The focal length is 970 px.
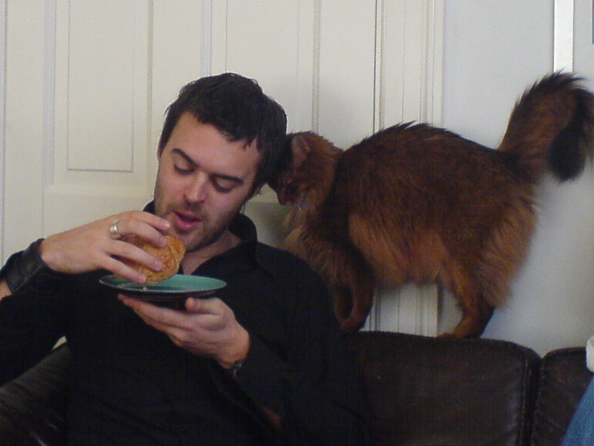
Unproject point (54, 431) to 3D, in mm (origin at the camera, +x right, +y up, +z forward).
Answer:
(-412, -353, 1642)

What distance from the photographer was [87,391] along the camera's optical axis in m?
1.53

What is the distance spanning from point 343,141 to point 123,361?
729mm

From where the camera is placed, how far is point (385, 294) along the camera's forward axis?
6.57ft

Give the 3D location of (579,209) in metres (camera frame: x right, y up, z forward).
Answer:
(0.53, 0.03, 1.91)

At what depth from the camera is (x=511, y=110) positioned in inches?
76.2

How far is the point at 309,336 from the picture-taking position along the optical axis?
5.22ft

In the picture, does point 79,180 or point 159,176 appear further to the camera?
point 79,180

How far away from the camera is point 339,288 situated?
1.90m

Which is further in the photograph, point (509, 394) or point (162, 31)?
point (162, 31)

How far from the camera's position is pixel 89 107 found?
2142 mm

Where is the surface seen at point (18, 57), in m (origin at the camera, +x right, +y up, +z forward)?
(-0.64, 0.38, 2.17)

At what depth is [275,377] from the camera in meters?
1.41

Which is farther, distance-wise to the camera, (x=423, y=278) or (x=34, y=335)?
(x=423, y=278)

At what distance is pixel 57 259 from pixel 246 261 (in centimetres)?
35

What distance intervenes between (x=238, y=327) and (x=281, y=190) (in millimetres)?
526

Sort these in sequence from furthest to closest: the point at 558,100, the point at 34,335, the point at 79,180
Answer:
the point at 79,180
the point at 558,100
the point at 34,335

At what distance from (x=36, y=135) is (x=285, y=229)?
25.7 inches

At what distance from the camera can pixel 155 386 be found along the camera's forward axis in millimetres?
1491

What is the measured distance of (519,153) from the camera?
1800mm

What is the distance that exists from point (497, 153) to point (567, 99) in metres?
0.15

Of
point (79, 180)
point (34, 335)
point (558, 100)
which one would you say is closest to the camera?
point (34, 335)

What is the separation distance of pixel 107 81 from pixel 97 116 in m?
0.08
